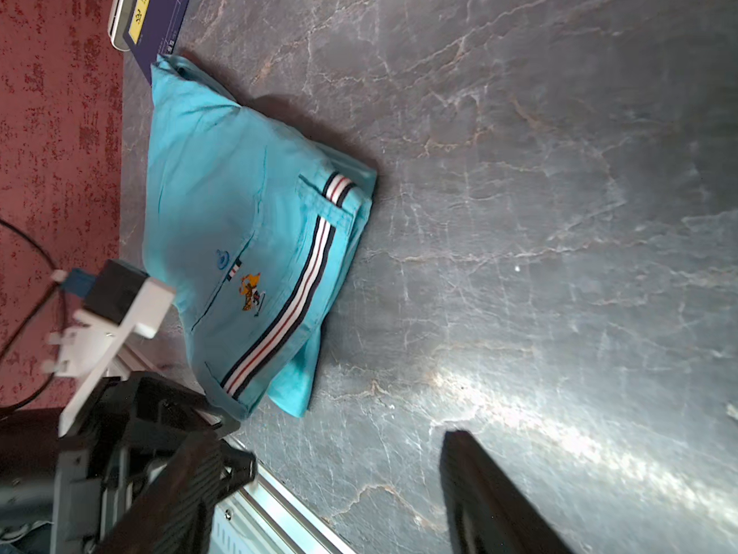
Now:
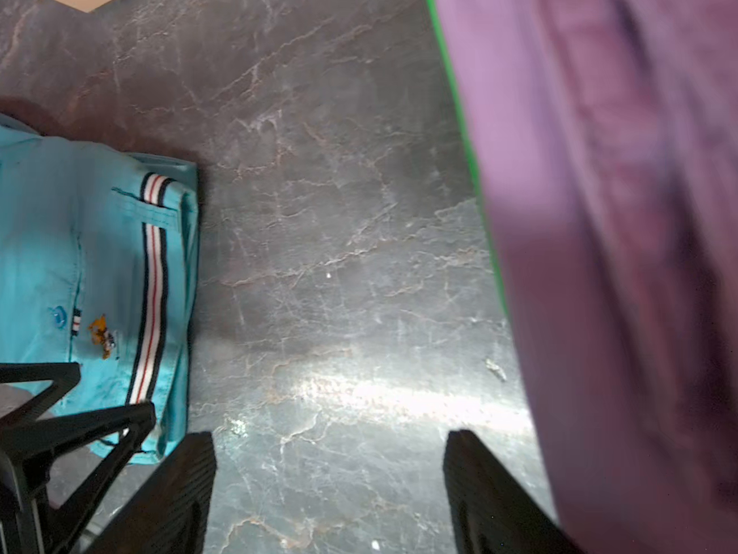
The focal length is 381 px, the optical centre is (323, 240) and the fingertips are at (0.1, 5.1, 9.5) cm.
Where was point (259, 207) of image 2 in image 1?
[444, 186]
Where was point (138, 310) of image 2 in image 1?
[291, 283]
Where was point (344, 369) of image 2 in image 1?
[519, 370]
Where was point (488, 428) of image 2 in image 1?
[712, 484]
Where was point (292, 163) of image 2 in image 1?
[492, 144]
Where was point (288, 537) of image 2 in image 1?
[424, 516]
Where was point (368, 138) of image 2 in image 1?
[598, 123]
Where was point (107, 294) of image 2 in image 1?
[269, 259]
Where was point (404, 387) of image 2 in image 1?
[597, 407]
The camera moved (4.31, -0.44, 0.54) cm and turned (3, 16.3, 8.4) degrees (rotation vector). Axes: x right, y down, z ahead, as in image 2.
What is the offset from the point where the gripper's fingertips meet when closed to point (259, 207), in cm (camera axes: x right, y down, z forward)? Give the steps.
Same point in image 1: (444, 186)
Lens distortion: small
Corrected for the turn = (444, 186) rotated by (-3, -16.3, -8.4) degrees = (325, 200)
Shift in x = 325 - 259 = 66 px
Pixels from centre = 325 - 323 = 2 px
Depth = (focal length * move right - pixels from centre * move ahead) / shift = (381 * 4.31 - 2 * 0.54) / 66 = (1642.11 - 1.08) / 66 = 1641.03 / 66 = 24.9 cm
Right of the camera: about -4.1 cm
Down from the camera: about -2.0 cm
Offset = (right, down, depth) - fingertips = (-4.1, -2.0, 24.9) - (0.1, 5.1, 9.5) = (-4.2, -7.1, 15.4) cm
Is that point where the fingertips would close? no
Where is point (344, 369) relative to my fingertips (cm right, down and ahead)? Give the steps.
Same point in image 1: (519, 370)
Lens distortion: small
Corrected for the turn = (519, 370) rotated by (-3, -16.3, -8.4) degrees = (415, 358)
Shift in x = 415 - 344 = 71 px
Pixels from centre = 415 - 323 = 92 px
Depth = (focal length * move right - pixels from centre * move ahead) / shift = (381 * 4.31 - 92 * 0.54) / 71 = (1642.11 - 49.68) / 71 = 1592.43 / 71 = 22.4 cm
Right of the camera: about 1.2 cm
Down from the camera: about 7.1 cm
Offset = (right, down, depth) - fingertips = (1.2, 7.1, 22.4) - (0.1, 5.1, 9.5) = (1.1, 2.0, 12.9) cm
Is that point where the fingertips would close? no
